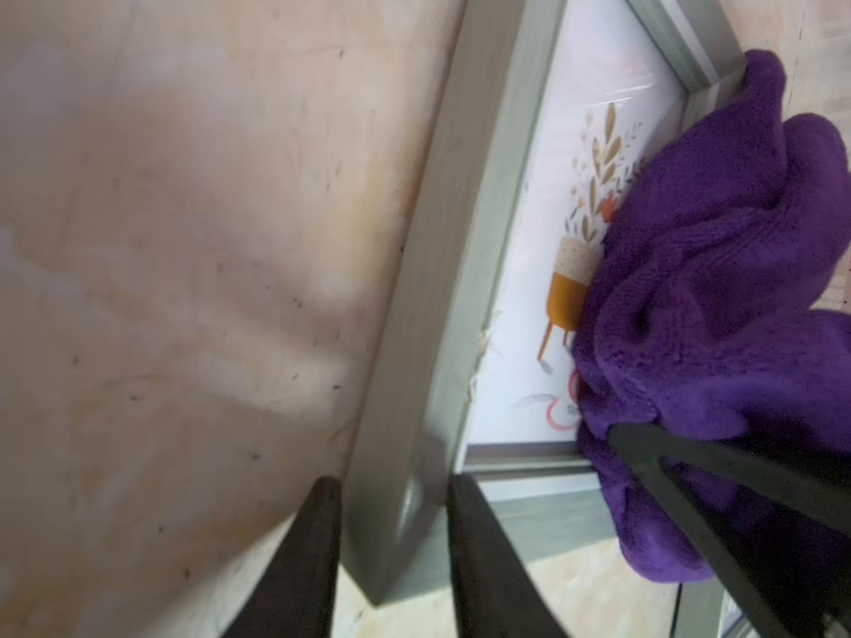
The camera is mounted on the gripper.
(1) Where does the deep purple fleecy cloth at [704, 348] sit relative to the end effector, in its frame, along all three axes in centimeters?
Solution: To get to the deep purple fleecy cloth: 8.6 cm right, 1.7 cm up and 2.9 cm forward.
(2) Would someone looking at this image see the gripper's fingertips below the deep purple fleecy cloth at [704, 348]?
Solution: Yes.
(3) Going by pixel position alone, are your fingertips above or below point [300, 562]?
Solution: The fingertips appear above point [300, 562] in the image.
